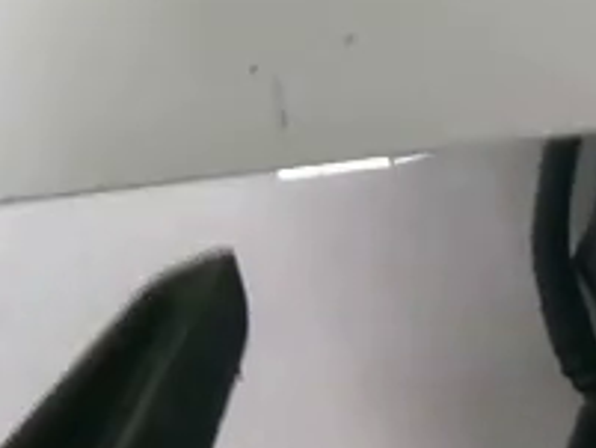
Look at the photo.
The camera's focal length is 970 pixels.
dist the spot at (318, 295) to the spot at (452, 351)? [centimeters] Around 9.6 cm.
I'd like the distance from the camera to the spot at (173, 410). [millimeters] About 106 mm from the camera.
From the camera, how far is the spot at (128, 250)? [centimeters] The camera is 67.6 cm from the spot at (128, 250).
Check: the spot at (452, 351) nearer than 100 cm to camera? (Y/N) Y
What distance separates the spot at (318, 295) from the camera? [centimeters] Roughly 65.2 cm.
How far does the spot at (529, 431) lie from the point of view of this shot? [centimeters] Maybe 67.3 cm.
